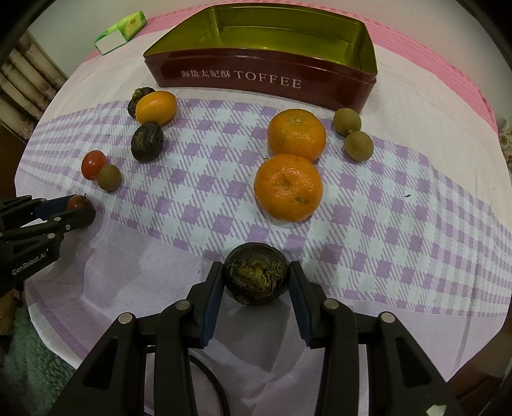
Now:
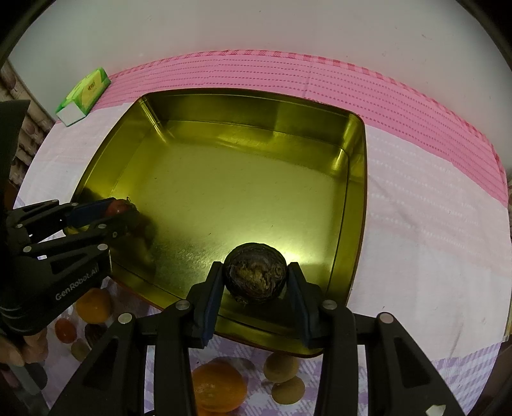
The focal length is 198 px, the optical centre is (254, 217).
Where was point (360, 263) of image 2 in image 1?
[378, 91]
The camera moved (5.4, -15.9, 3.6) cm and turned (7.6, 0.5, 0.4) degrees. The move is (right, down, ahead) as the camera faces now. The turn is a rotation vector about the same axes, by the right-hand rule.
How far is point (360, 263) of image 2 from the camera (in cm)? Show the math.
Match in image 1: (378, 91)
Lens distortion: too large to triangulate
Estimated depth ~ 13.9 cm
